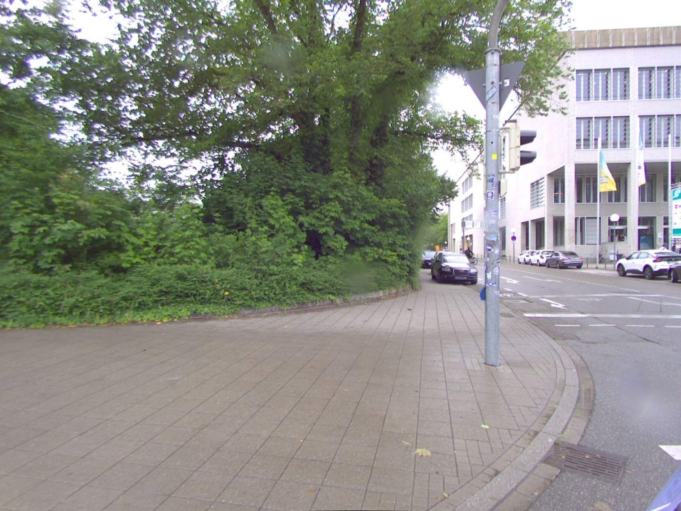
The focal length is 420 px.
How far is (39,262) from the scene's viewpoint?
26.4 feet

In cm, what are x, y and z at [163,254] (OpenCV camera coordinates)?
(-412, -3, 1004)

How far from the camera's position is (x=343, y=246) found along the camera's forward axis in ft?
42.2

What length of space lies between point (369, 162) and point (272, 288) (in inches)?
292

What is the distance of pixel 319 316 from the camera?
9259mm

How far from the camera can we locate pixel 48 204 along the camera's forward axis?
28.3 feet

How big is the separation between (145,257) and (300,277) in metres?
3.32

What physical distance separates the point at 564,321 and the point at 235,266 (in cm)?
770

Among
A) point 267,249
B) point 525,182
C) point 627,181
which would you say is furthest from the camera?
point 525,182

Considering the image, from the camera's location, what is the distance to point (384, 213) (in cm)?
1350

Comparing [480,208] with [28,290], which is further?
[480,208]

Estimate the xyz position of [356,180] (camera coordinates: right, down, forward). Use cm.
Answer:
(54, -251, 1460)

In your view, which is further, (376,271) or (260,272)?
(376,271)

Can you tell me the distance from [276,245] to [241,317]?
2057mm

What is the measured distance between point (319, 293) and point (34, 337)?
5.62 m

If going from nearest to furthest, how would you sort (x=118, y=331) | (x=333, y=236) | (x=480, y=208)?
(x=118, y=331) → (x=333, y=236) → (x=480, y=208)

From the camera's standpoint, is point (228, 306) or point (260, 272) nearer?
point (228, 306)

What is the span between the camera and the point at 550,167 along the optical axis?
41814 millimetres

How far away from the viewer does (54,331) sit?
24.2 feet

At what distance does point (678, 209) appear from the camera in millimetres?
25488

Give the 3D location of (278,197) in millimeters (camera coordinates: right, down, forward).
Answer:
(-1741, -1590, 12062)

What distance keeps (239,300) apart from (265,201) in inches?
115

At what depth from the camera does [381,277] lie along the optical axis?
504 inches
